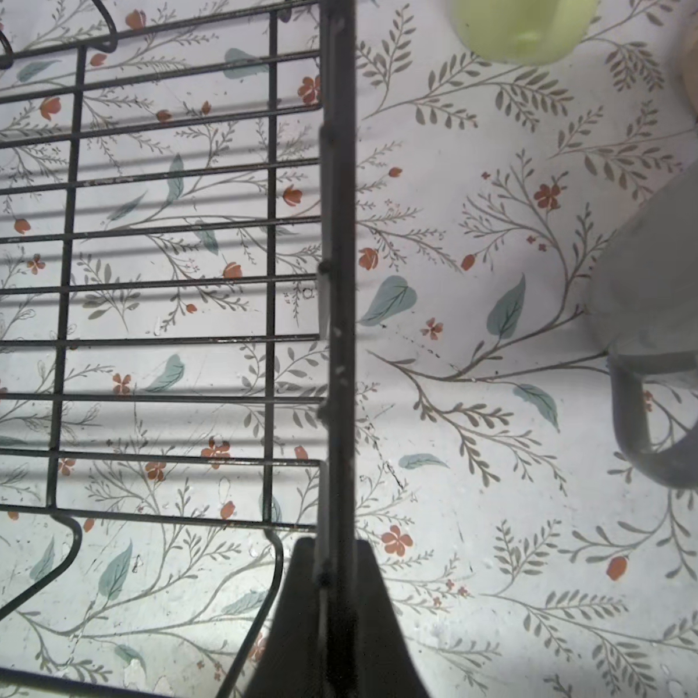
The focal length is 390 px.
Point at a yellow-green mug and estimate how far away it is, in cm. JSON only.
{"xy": [529, 32], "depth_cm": 18.4}
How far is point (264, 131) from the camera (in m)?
0.229
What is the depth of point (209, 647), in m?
0.210
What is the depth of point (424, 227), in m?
0.211
